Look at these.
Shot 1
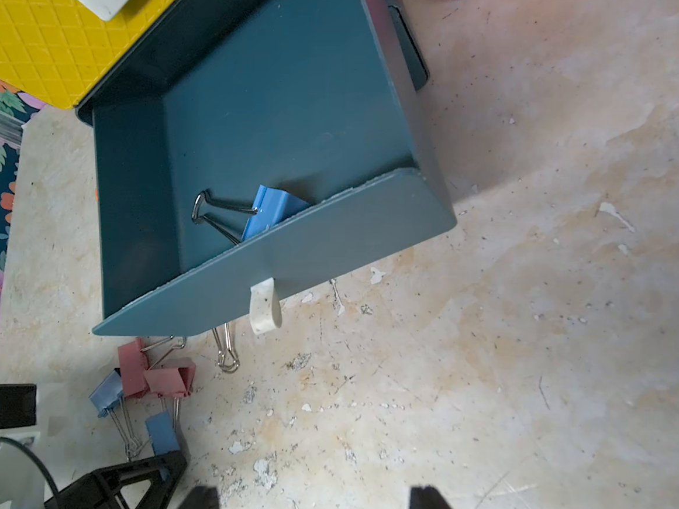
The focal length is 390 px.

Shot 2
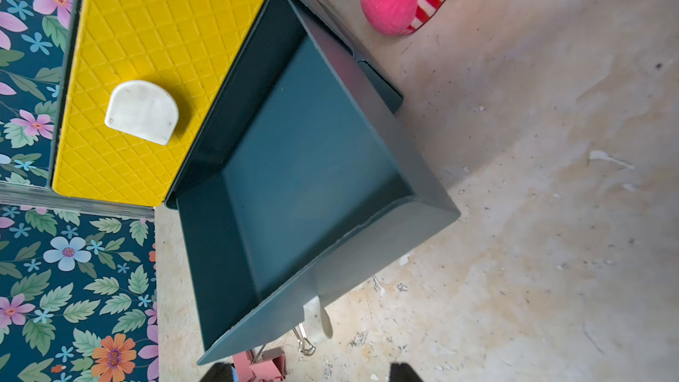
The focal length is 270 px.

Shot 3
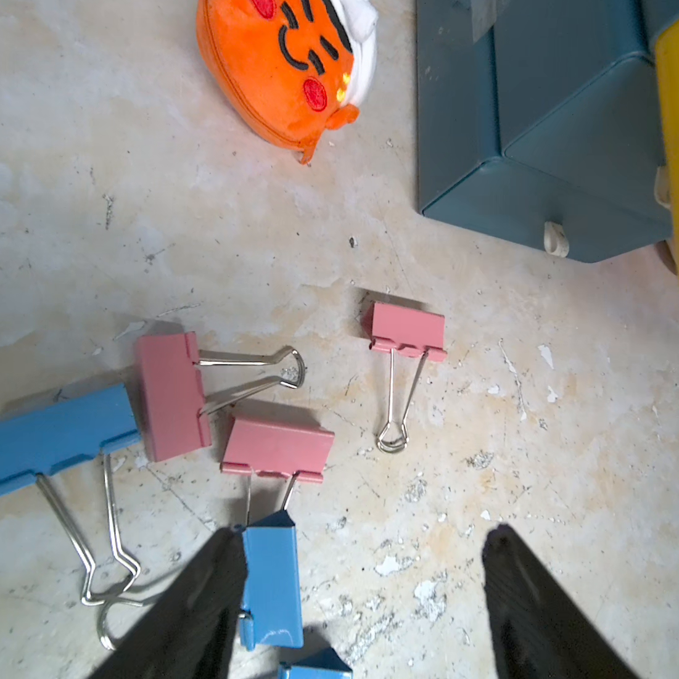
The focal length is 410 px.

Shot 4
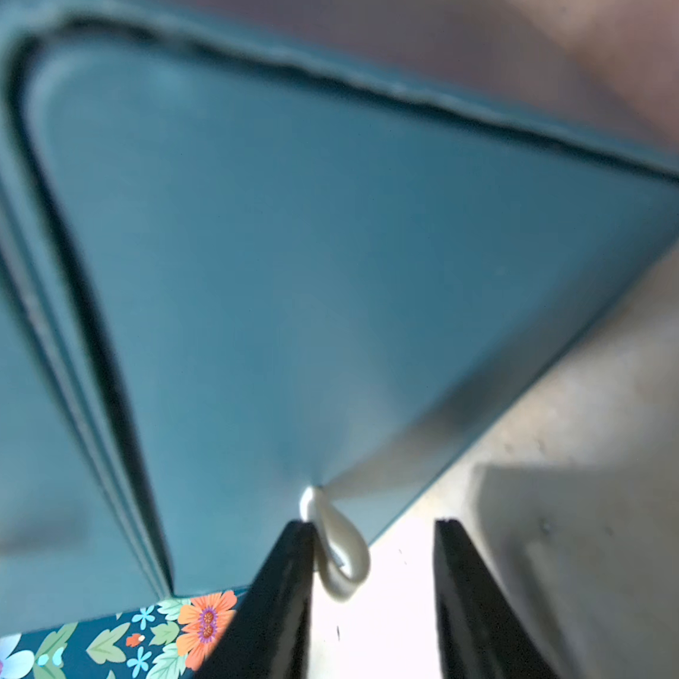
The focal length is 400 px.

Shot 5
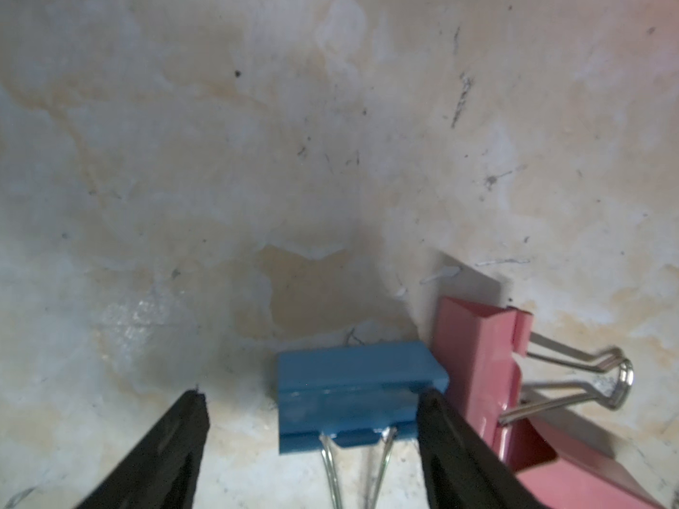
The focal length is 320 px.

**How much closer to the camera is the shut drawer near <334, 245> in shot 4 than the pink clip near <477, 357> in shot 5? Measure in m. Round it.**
0.05 metres

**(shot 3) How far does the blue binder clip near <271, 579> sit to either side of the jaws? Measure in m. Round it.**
left: 0.04 metres

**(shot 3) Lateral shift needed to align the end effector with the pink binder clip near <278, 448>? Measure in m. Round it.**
left: 0.05 metres

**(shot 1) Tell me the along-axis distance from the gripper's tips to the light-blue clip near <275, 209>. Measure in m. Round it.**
about 0.13 metres

